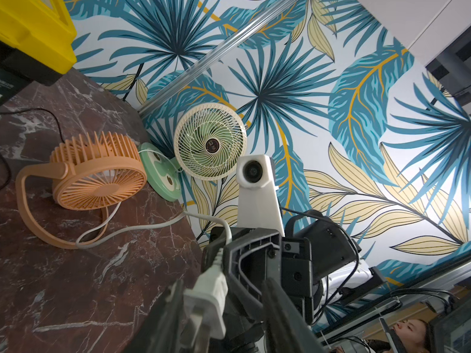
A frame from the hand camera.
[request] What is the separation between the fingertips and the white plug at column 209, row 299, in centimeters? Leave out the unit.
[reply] 0.8
